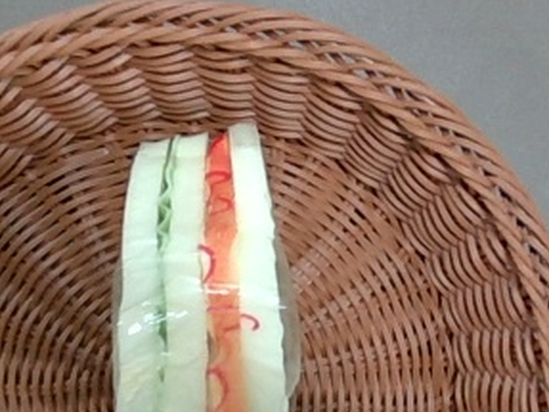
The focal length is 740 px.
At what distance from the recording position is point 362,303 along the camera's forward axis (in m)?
0.30

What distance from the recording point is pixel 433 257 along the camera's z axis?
29.9cm

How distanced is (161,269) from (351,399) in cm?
11.4

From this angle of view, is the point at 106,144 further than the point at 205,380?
Yes

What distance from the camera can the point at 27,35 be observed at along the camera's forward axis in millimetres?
254

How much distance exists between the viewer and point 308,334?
296 millimetres

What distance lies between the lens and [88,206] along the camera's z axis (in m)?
0.30

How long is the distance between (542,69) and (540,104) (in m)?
0.01

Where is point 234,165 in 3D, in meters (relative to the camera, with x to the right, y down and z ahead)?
(-0.014, -0.013, 0.260)

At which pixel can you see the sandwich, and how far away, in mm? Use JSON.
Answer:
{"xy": [203, 351], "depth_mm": 210}

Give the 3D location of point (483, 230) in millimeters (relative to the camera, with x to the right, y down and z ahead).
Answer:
(76, 9, 270)

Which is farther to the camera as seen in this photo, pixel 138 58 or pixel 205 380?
pixel 138 58

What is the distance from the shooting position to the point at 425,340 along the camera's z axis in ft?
1.00

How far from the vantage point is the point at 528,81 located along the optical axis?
0.32m

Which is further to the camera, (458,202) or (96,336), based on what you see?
(96,336)

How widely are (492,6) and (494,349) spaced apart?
0.470ft

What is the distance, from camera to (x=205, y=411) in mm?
198

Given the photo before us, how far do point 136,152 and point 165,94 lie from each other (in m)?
0.03
